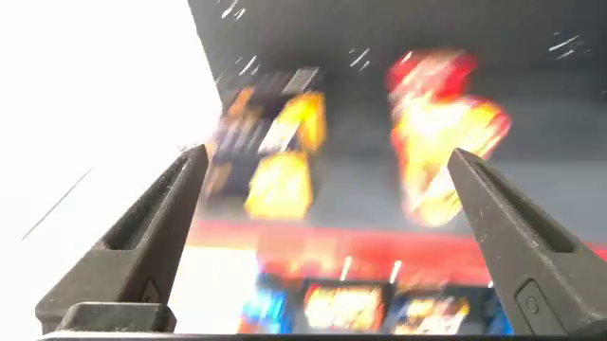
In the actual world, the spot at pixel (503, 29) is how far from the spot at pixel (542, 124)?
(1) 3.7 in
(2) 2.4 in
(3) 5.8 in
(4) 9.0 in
(3) 5.8 in
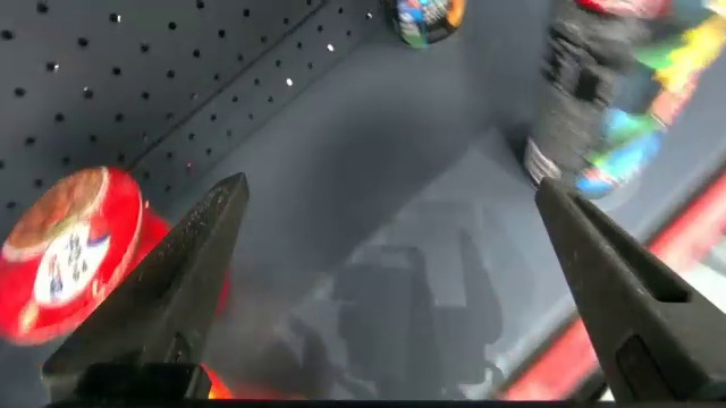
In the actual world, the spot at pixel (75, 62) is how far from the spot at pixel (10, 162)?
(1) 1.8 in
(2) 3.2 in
(2) 3.2 in
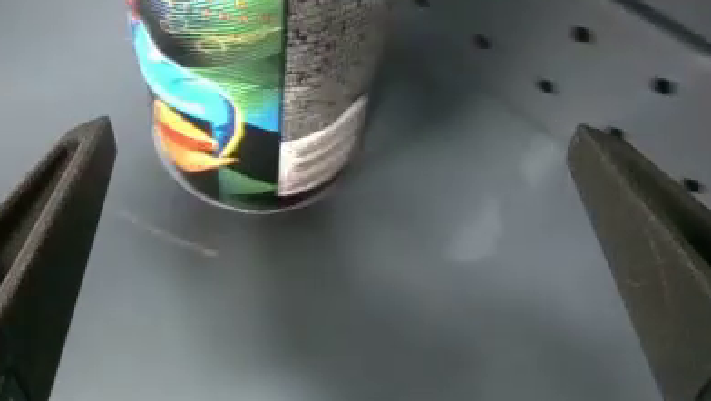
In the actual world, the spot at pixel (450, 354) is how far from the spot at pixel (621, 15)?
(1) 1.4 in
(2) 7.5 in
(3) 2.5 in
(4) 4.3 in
(4) 4.3 in
